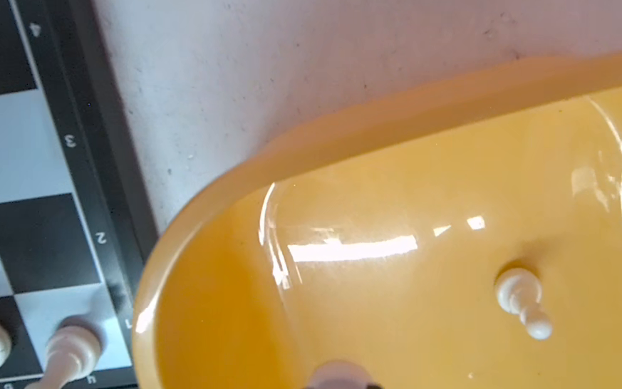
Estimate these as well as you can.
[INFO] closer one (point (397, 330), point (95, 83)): point (95, 83)
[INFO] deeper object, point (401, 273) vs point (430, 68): point (401, 273)
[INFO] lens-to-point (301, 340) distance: 189 mm
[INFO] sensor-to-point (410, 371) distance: 192 mm
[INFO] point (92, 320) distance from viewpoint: 177 mm
